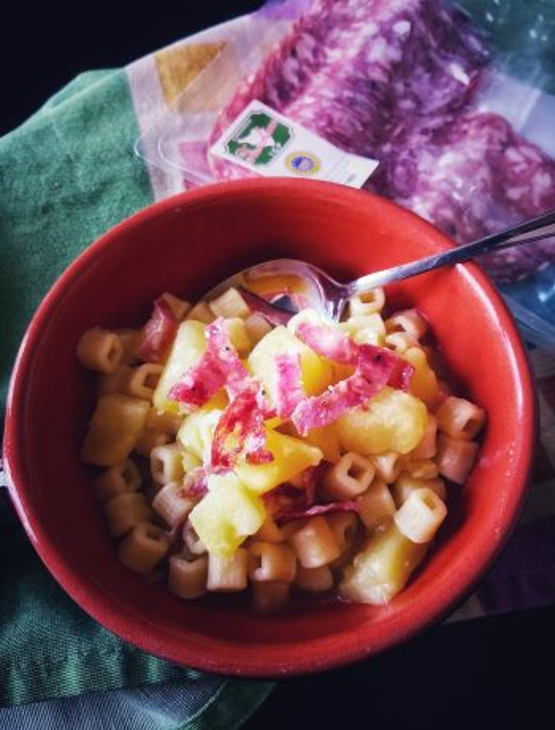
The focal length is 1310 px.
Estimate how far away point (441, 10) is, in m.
0.49
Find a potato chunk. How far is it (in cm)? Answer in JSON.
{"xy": [384, 424], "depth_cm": 35.5}
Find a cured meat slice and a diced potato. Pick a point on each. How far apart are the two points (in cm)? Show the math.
Cured meat slice: pixel (211, 370), depth ≈ 35.9 cm
Diced potato: pixel (179, 362), depth ≈ 37.4 cm
Gap in the image plane ≈ 1.0 cm
Depth gap = 37.4 - 35.9 = 1.5 cm
Distance = sqrt(gap in the image plane^2 + depth gap^2) = sqrt(1.0^2 + 1.5^2) = 1.8 cm
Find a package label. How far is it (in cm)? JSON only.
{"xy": [287, 149], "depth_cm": 46.1}
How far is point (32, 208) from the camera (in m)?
0.46
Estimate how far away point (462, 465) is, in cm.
37.0
